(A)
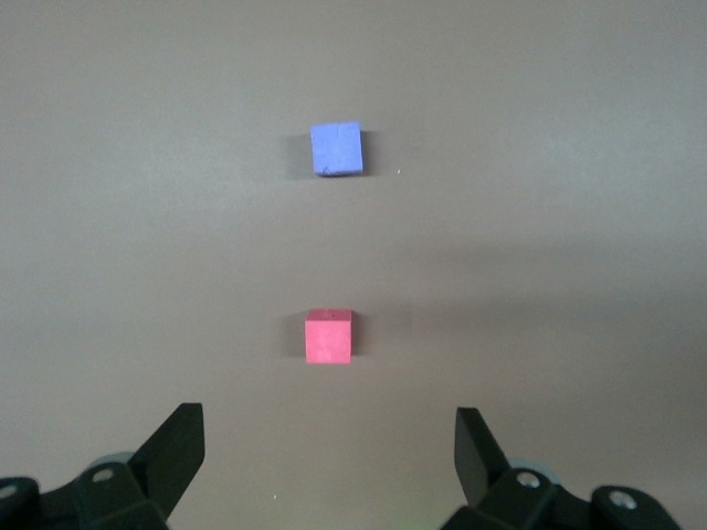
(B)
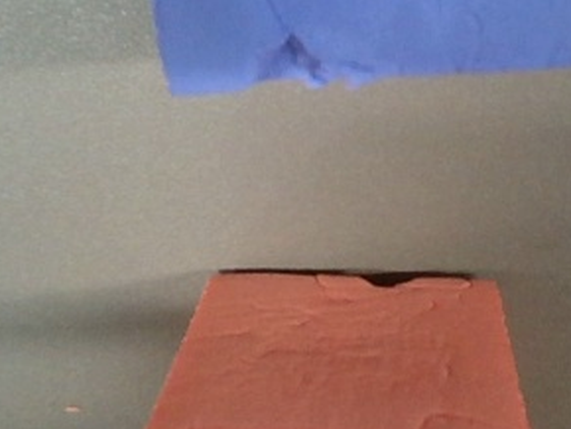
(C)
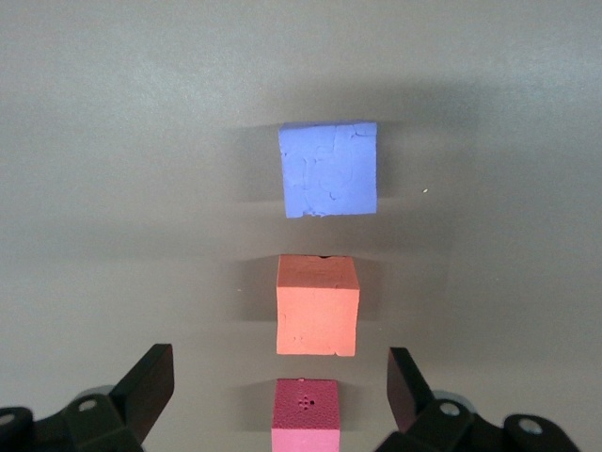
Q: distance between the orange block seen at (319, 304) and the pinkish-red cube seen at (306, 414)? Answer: Around 126 millimeters.
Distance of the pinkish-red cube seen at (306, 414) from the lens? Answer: About 328 millimeters.
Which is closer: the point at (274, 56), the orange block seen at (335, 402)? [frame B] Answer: The closer one is the point at (274, 56).
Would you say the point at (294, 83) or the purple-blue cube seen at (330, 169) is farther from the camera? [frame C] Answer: The point at (294, 83), by depth.
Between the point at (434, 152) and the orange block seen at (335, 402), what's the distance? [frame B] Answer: Around 61 millimeters, point to point.
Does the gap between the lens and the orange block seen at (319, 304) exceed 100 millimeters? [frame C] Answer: Yes.
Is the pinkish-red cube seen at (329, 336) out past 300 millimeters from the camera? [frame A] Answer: Yes.
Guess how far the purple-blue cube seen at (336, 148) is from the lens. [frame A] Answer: I'd say 533 millimeters.
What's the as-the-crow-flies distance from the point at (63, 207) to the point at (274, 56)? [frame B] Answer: My estimate is 88 millimeters.
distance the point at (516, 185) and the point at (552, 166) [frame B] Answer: Straight line: 9 millimeters.
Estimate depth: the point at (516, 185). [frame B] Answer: Estimated at 162 millimeters.
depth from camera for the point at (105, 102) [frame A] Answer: 580 millimeters from the camera.
